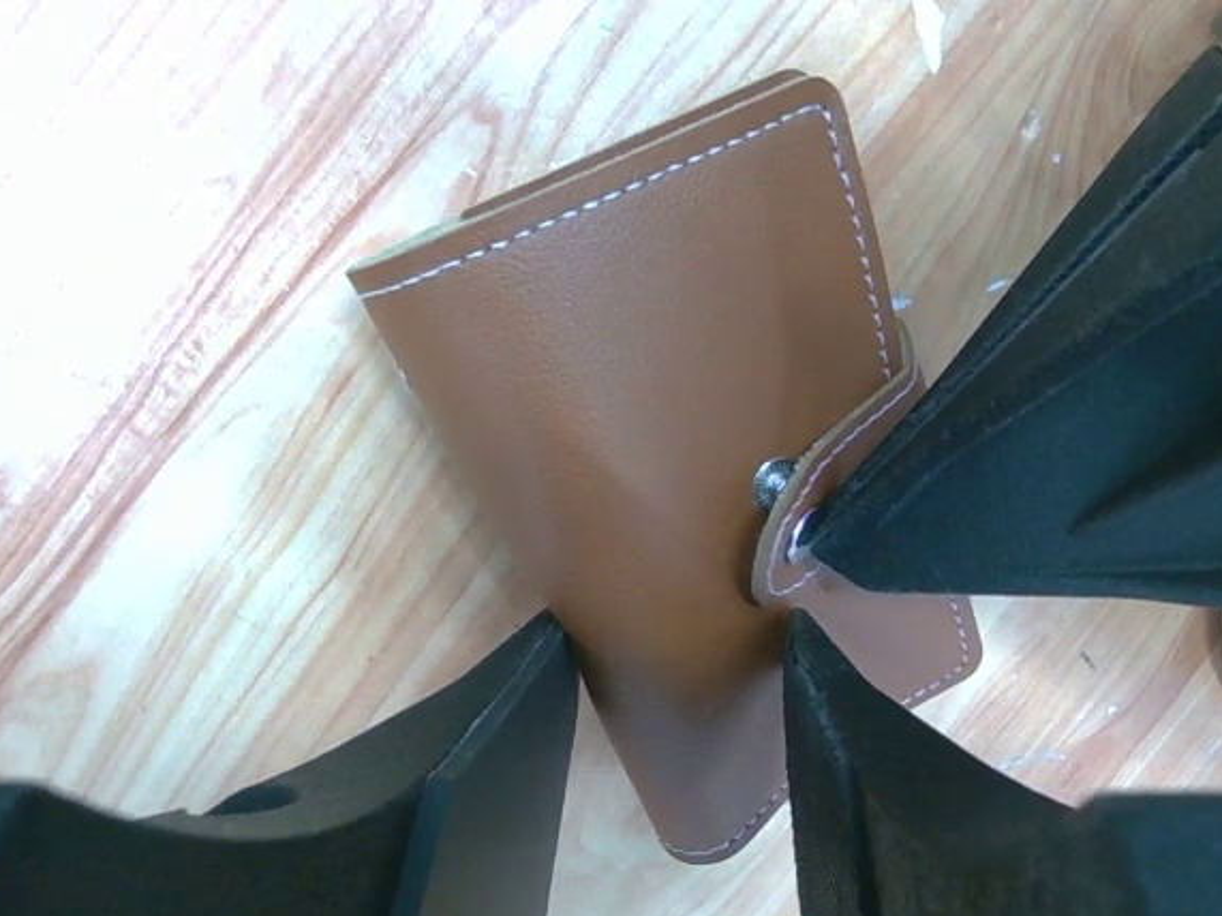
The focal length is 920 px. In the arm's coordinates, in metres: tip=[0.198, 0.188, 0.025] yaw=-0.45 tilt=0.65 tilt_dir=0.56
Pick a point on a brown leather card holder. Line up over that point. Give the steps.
Brown leather card holder: pixel (645, 337)
Going straight down, the gripper lands at: (672, 628)
Error right in the image ≈ -0.008 m
Error up in the image ≈ 0.049 m
Image right, in the arm's axes = (cos(yaw), sin(yaw)) = (cos(-0.45), sin(-0.45)) = (0.900, -0.435)
Image up, in the arm's axes = (-sin(yaw), cos(yaw)) = (0.435, 0.900)
Move = error right * image right + error up * image up = -0.008 * (0.900, -0.435) + 0.049 * (0.435, 0.900) = (0.014, 0.048) m
Goal = tip + move = (0.198, 0.188) + (0.014, 0.048) = (0.212, 0.236) m
Length of the move = sqrt(0.014^2 + 0.048^2) = 0.050 m
Already lined up (within 0.02 m)? 0.050 >= 0.02, so no
